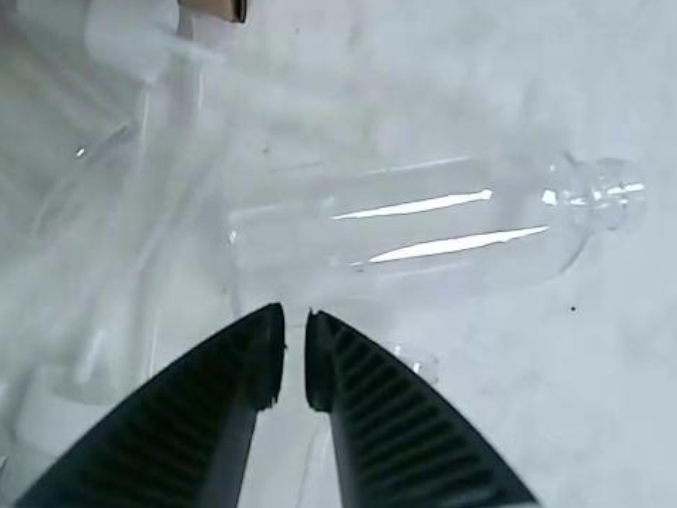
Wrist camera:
**Question:** Checking: how far is point x=111, y=77 from my camera right now?
**Answer:** approximately 7.3 inches

**Question:** How far from the camera would you say point x=652, y=236 is?
**Answer:** approximately 8.3 inches

**Question:** Guess how far point x=595, y=500 is from the lens.
**Answer:** approximately 8.2 inches

**Question:** Roughly how far is point x=652, y=236 from point x=111, y=77 in the actual scene?
**Answer:** approximately 6.9 inches

**Question:** what depth is point x=265, y=93 at
**Answer:** approximately 7.7 inches

